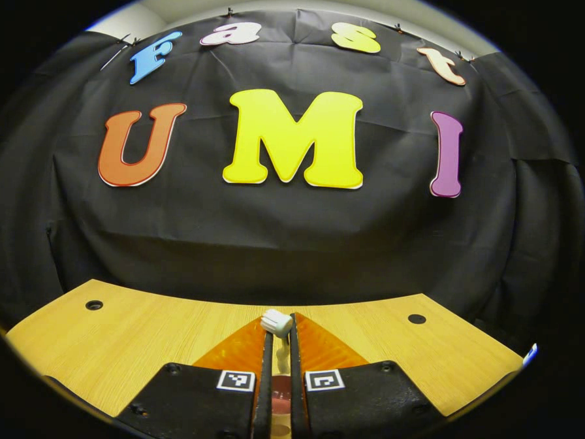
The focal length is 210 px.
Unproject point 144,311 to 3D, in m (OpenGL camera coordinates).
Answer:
(-0.338, -0.236, -0.344)

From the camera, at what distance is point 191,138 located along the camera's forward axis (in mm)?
447

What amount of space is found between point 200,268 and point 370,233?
1.404 ft

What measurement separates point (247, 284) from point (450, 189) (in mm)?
637

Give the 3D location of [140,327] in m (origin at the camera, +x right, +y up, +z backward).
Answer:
(-0.310, -0.247, -0.284)

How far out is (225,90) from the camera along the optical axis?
0.44m

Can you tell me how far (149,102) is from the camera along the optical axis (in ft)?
1.36

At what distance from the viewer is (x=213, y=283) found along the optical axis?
18.65 inches

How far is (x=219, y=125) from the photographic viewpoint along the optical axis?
451 millimetres

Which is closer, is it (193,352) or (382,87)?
(193,352)

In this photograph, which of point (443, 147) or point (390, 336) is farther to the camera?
point (443, 147)

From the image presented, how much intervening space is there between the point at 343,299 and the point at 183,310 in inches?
16.32

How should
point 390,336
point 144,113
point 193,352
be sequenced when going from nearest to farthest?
point 193,352, point 390,336, point 144,113

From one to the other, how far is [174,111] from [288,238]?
502 mm

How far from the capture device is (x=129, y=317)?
1.000ft

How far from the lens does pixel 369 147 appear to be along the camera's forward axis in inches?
18.09

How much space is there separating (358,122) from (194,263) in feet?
1.86

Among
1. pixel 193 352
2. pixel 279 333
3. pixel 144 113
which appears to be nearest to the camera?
pixel 279 333

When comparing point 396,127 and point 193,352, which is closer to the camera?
point 193,352

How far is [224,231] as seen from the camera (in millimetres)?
459

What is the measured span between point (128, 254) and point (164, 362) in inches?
14.37

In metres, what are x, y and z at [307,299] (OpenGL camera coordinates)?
(0.042, -0.236, -0.508)

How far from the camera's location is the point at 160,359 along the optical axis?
21.7cm
